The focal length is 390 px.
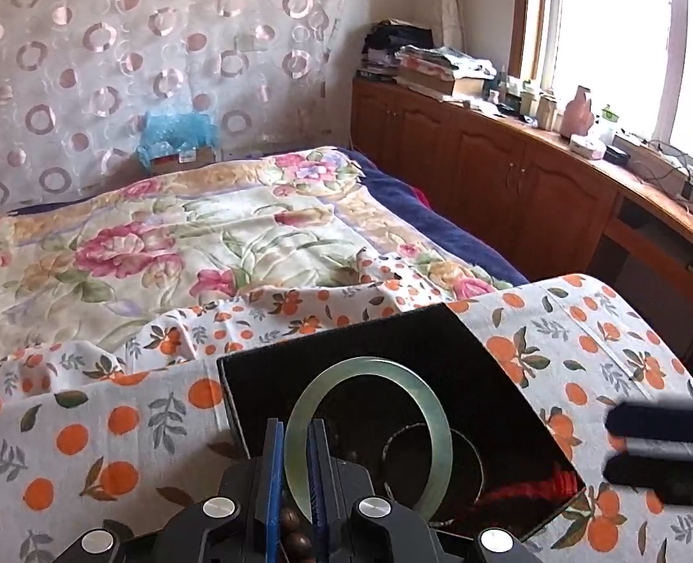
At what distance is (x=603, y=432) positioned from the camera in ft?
0.73

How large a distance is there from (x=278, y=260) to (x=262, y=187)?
1.360 ft

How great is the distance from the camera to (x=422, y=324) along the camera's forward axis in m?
0.21

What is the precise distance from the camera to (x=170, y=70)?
152.2cm

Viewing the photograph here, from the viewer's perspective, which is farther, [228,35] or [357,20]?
[357,20]

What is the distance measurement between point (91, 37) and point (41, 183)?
2.396 feet

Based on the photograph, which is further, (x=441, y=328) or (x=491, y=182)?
(x=491, y=182)

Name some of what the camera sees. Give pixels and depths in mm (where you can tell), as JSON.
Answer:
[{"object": "pale green jade bangle", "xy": [425, 404]}, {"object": "brown bead bracelet", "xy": [297, 532]}, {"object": "red cord", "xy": [548, 483]}, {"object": "open black jewelry box", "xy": [418, 340], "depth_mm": 209}, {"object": "orange-print cloth", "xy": [73, 448], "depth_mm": 168}]

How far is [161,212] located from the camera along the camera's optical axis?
100.0cm

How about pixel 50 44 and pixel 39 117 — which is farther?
pixel 39 117

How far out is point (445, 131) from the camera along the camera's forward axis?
1.59 meters

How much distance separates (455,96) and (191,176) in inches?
44.34

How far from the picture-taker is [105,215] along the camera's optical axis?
3.180 feet

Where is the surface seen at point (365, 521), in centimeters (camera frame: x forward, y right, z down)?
(7.1, 0.5, 4.9)

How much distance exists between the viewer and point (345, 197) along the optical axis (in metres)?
1.14

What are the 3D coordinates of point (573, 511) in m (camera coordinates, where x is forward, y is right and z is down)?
(0.175, 0.140, 0.127)

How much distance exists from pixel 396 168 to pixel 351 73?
61.4 centimetres

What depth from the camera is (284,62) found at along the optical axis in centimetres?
174.3
